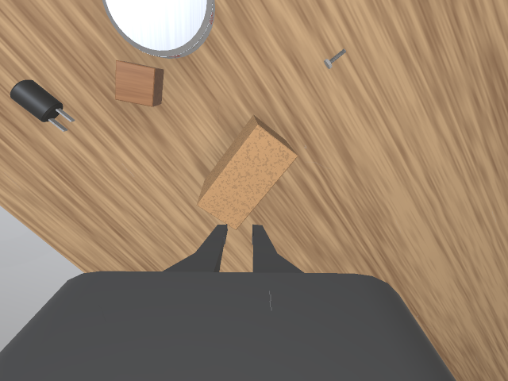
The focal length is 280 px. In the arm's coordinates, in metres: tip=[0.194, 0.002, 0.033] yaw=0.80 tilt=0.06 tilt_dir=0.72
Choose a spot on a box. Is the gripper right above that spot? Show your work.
Box: pixel (245, 173)
Going straight down, the gripper lands at: (239, 192)
Error right in the picture ≈ 0.006 m
Error up in the picture ≈ 0.018 m
Picture right, in the arm's axes = (cos(yaw), sin(yaw)) = (cos(0.80), sin(0.80)) = (0.697, 0.717)
Picture up, in the arm's axes = (-sin(yaw), cos(yaw)) = (-0.717, 0.697)
Move = error right * picture right + error up * picture up = 0.006 * (0.697, 0.717) + 0.018 * (-0.717, 0.697) = (-0.009, 0.017) m
Target = tip + move = (0.194, 0.002) + (-0.009, 0.017) = (0.185, 0.019) m
Length of the move = sqrt((-0.009)^2 + 0.017^2) = 0.019 m
Lined up (within 0.02 m)? 0.019 < 0.02, so yes
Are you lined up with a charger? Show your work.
Charger: pixel (39, 102)
Going straight down, the gripper lands at: (239, 192)
Error right in the picture ≈ -0.176 m
Error up in the picture ≈ 0.072 m
Picture right, in the arm's axes = (cos(yaw), sin(yaw)) = (cos(0.80), sin(0.80)) = (0.697, 0.717)
Picture up, in the arm's axes = (-sin(yaw), cos(yaw)) = (-0.717, 0.697)
Move = error right * picture right + error up * picture up = -0.176 * (0.697, 0.717) + 0.072 * (-0.717, 0.697) = (-0.174, -0.076) m
Target = tip + move = (0.194, 0.002) + (-0.174, -0.076) = (0.020, -0.074) m
Length of the move = sqrt((-0.174)^2 + (-0.076)^2) = 0.190 m
Lined up (within 0.02 m)? 0.190 >= 0.02, so no
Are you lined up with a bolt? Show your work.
Bolt: pixel (333, 59)
Going straight down, the gripper lands at: (239, 192)
Error right in the picture ≈ 0.091 m
Error up in the picture ≈ 0.110 m
Picture right, in the arm's axes = (cos(yaw), sin(yaw)) = (cos(0.80), sin(0.80)) = (0.697, 0.717)
Picture up, in the arm's axes = (-sin(yaw), cos(yaw)) = (-0.717, 0.697)
Move = error right * picture right + error up * picture up = 0.091 * (0.697, 0.717) + 0.110 * (-0.717, 0.697) = (-0.015, 0.142) m
Target = tip + move = (0.194, 0.002) + (-0.015, 0.142) = (0.179, 0.144) m
Length of the move = sqrt((-0.015)^2 + 0.142^2) = 0.143 m
Lined up (within 0.02 m)? 0.143 >= 0.02, so no
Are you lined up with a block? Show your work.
Block: pixel (138, 83)
Going straight down, the gripper lands at: (239, 192)
Error right in the picture ≈ -0.084 m
Error up in the picture ≈ 0.088 m
Picture right, in the arm's axes = (cos(yaw), sin(yaw)) = (cos(0.80), sin(0.80)) = (0.697, 0.717)
Picture up, in the arm's axes = (-sin(yaw), cos(yaw)) = (-0.717, 0.697)
Move = error right * picture right + error up * picture up = -0.084 * (0.697, 0.717) + 0.088 * (-0.717, 0.697) = (-0.122, 0.001) m
Target = tip + move = (0.194, 0.002) + (-0.122, 0.001) = (0.072, 0.003) m
Length of the move = sqrt((-0.122)^2 + 0.001^2) = 0.122 m
Lined up (within 0.02 m)? 0.122 >= 0.02, so no
